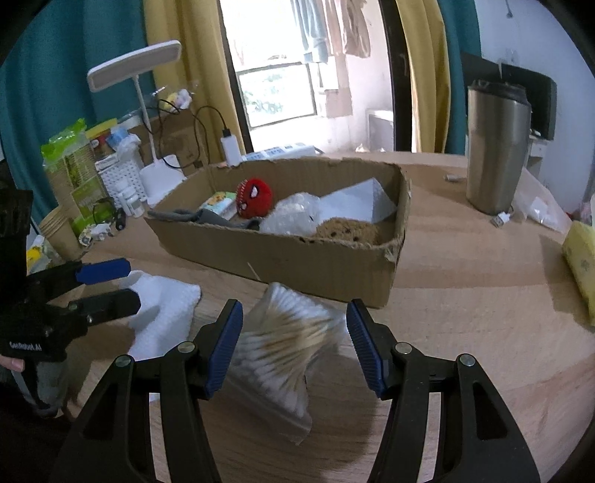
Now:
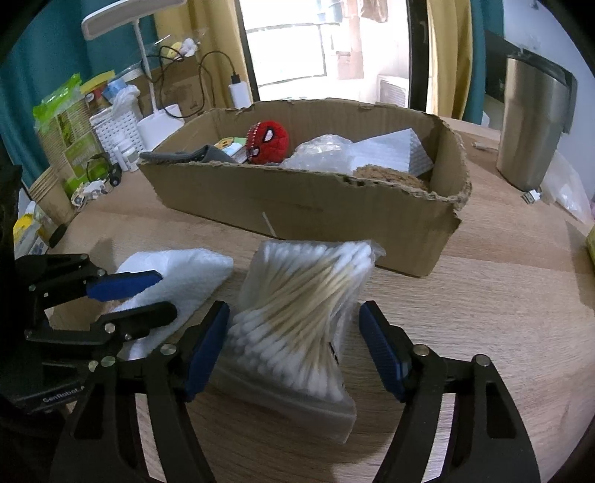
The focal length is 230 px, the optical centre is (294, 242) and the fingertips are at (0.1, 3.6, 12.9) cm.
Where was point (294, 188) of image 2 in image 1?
[267, 245]
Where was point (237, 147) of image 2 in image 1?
[228, 202]
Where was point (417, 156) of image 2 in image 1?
[381, 202]
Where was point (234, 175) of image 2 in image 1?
[223, 235]
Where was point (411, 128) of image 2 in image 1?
[374, 178]
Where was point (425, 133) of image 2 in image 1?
[387, 180]
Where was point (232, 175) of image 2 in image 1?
[222, 235]
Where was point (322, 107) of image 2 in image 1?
[299, 165]
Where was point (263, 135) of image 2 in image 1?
[249, 192]
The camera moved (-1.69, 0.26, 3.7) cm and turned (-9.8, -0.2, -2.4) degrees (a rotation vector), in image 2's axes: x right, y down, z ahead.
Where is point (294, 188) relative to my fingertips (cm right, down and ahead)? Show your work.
In image 1: (267, 245)
Lens distortion: small
Corrected for the turn = (267, 245) rotated by (9.8, 0.2, 2.4) degrees = (268, 204)
Disparity in x = 268 − 294 = -26 px
Pixels from centre = 268 − 294 = -26 px
Depth = (focal length × move right − pixels from centre × move ahead) ÷ disparity = (230 × (-1.69) − (-26) × 3.7) ÷ (-26) = (-388.7 − (-96.2)) ÷ (-26) = -292.5 ÷ (-26) = 11.2 cm
Right of the camera = (x − centre x) × depth ÷ focal length = (294 − 294) × 11.2 ÷ 230 = 0.0 cm
Down from the camera = (y − centre y) × depth ÷ focal length = (188 − 242) × 11.2 ÷ 230 = -2.6 cm
From the fingertips = (right, down, depth) − fingertips = (0.0, -2.6, 11.2) − (0.1, 3.6, 12.9) = (-0.1, -6.2, -1.7) cm
Would closing now pinch that exact spot? no
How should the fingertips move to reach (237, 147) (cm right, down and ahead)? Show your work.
In image 1: (228, 202)
Lens distortion: too large to triangulate
Depth by eye ≈ 22.8 cm
Right of the camera ≈ -6.1 cm
Down from the camera ≈ -10.3 cm
From the fingertips = (right, down, depth) − fingertips = (-6.1, -10.3, 22.8) − (0.1, 3.6, 12.9) = (-6.2, -13.9, 9.9) cm
Would closing now pinch that exact spot? no
